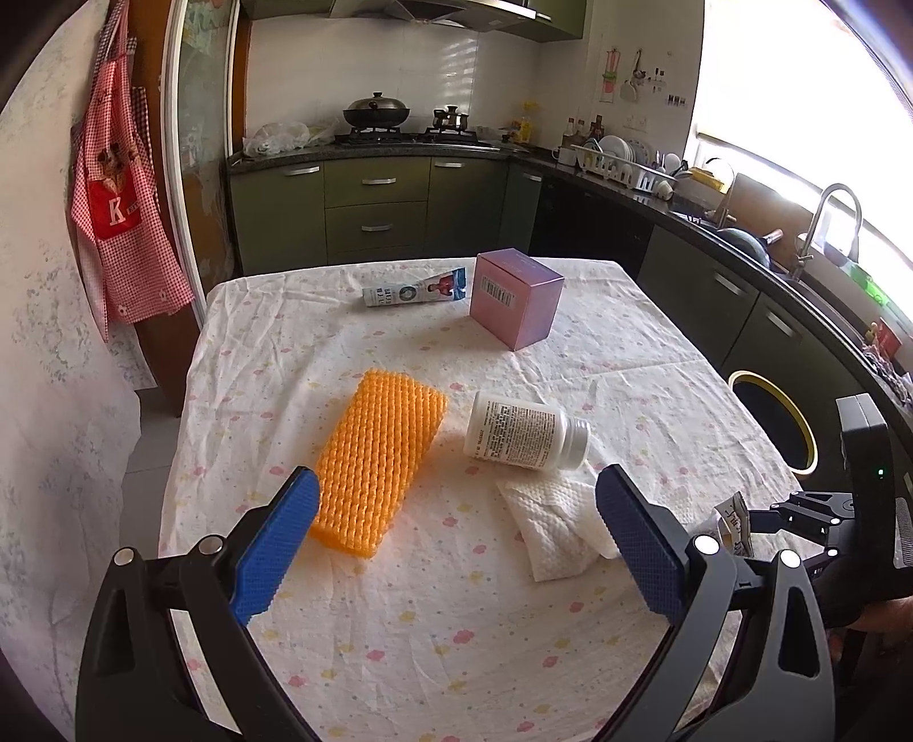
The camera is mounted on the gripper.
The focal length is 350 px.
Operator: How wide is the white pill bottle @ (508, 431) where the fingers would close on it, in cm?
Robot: 4.4
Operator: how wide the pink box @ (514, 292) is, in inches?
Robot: 3.6
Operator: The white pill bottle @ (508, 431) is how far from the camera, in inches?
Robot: 8.8
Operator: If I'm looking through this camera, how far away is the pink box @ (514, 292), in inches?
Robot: 12.8
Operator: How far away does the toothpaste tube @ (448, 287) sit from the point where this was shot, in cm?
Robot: 40.5
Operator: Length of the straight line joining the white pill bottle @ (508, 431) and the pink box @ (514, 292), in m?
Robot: 0.154
